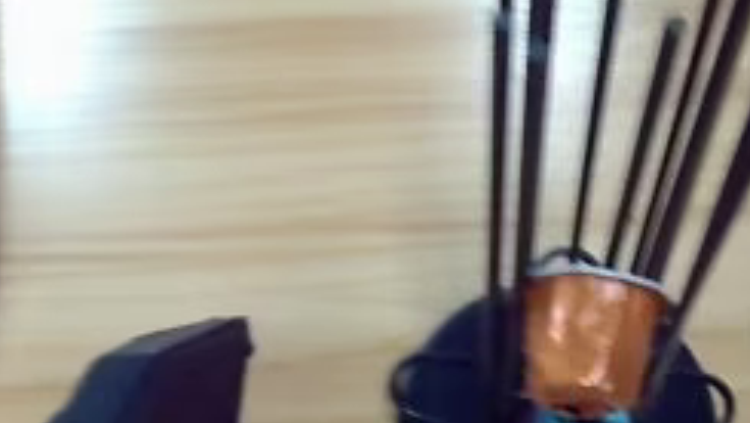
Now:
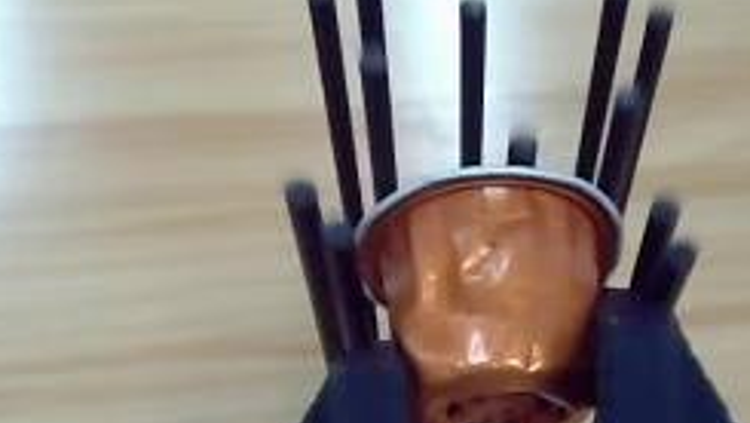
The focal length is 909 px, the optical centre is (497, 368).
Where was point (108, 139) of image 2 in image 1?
[241, 38]
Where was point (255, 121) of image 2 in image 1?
[371, 24]
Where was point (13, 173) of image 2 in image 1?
[158, 67]
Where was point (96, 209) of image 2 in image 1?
[231, 100]
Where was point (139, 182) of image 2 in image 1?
[268, 77]
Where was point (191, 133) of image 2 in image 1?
[314, 34]
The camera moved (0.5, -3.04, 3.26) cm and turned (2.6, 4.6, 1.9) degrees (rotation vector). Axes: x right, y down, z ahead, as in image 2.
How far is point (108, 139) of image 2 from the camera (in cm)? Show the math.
Match in image 1: (241, 38)
Lens distortion: small
Without the rotation = (241, 38) rotated by (-2.6, -4.6, -1.9) degrees = (154, 86)
Parallax in y = 86 - 139 = -53 px
Pixels from centre = 86 - 368 = -282 px
Depth = (focal length * move down - pixels from centre * move ahead) / parallax = (909 * (-3.04) - (-282) * 3.26) / (-53) = (-2763.36 - (-919.32)) / (-53) = -1844.04 / (-53) = 34.8 cm
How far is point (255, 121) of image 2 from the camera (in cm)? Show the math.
Match in image 1: (371, 24)
Lens distortion: small
Without the rotation = (371, 24) rotated by (-2.6, -4.6, -1.9) degrees = (288, 71)
Parallax in y = 71 - 121 = -50 px
Pixels from centre = 71 - 368 = -297 px
Depth = (focal length * move down - pixels from centre * move ahead) / parallax = (909 * (-3.04) - (-297) * 3.26) / (-50) = (-2763.36 - (-968.22)) / (-50) = -1795.14 / (-50) = 35.9 cm
